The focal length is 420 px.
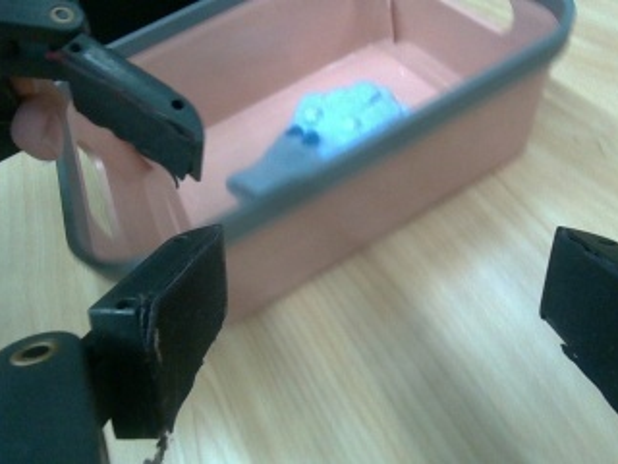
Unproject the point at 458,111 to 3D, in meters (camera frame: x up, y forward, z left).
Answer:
(0.055, 0.187, -0.069)

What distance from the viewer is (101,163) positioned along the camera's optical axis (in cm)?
27.8

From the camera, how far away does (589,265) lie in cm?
7.5

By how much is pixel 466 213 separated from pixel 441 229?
1.9 centimetres

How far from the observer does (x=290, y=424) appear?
0.679ft

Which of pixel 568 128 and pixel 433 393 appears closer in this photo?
pixel 433 393

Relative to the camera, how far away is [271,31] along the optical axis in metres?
0.32

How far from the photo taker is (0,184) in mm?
379

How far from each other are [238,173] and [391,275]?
141 mm

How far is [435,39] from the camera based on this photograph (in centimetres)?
31.4

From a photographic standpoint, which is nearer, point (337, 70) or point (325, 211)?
point (325, 211)

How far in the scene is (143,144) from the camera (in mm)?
115

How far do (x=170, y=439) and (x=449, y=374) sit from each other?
0.14m

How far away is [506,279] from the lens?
0.22 m

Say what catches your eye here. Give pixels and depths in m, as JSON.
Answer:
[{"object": "blue glove", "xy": [340, 120], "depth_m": 0.277}, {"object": "table", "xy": [474, 290], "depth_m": 0.219}, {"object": "pink bin", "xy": [398, 165], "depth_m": 0.202}]

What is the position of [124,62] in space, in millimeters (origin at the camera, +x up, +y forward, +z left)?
(42, 107, 45)

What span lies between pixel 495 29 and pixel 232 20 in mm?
181

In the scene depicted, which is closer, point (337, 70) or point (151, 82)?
point (151, 82)
